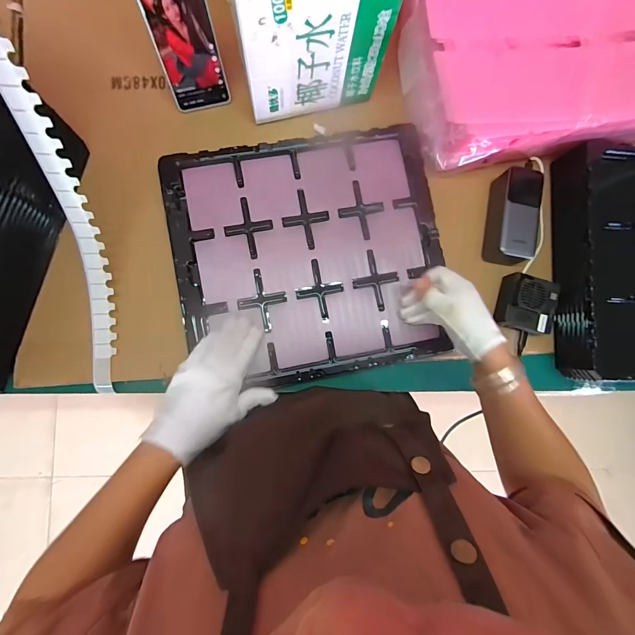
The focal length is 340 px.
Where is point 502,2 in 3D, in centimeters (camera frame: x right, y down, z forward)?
(22.5, -38.4, 41.6)

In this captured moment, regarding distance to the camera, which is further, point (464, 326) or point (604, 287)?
point (604, 287)

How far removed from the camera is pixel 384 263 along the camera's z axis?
49.3cm

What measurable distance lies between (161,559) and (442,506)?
0.775 feet

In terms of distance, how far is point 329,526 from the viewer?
27.2 centimetres

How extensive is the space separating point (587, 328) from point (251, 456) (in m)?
0.47

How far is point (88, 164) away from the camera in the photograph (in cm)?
48.6

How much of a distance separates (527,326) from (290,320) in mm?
336

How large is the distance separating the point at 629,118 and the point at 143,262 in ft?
2.13

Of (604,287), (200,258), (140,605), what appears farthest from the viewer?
(604,287)

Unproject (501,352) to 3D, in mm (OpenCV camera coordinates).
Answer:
(220, 42, 408)

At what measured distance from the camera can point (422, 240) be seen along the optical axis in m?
0.49

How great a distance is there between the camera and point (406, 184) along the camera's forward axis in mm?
504

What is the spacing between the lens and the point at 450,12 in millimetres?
403

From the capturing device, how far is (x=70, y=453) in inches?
43.52

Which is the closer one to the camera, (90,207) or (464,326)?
(464,326)

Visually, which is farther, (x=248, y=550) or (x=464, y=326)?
(x=464, y=326)

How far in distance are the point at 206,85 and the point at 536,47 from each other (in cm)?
42.6

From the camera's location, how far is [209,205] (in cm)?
47.7

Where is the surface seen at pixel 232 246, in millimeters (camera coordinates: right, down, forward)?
(-117, -98, 472)

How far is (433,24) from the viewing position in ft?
1.31

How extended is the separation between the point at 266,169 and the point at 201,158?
0.292 feet

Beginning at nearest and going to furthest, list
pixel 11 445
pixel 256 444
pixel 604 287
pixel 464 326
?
pixel 256 444, pixel 464 326, pixel 604 287, pixel 11 445
